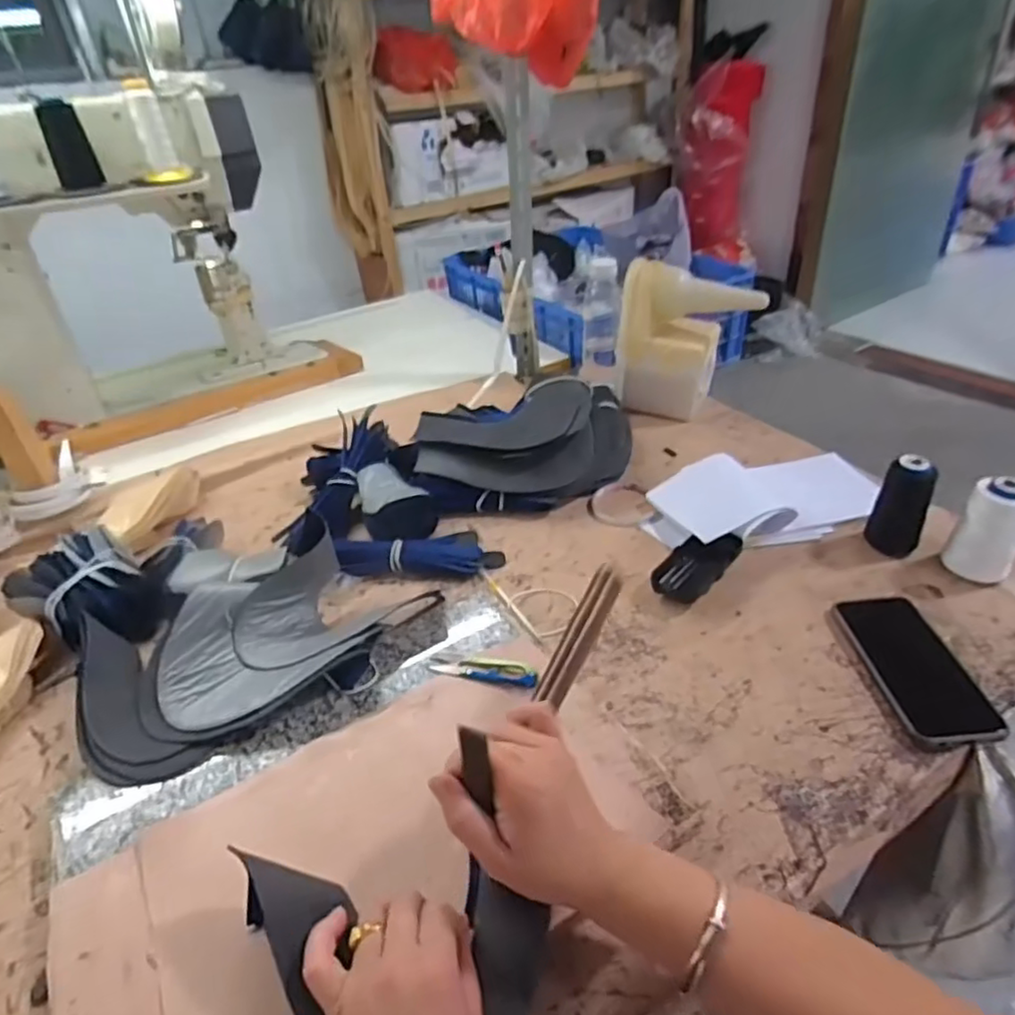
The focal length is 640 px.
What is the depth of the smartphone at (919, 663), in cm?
56.1
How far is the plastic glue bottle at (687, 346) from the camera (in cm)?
92.8
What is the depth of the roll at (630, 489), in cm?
79.3
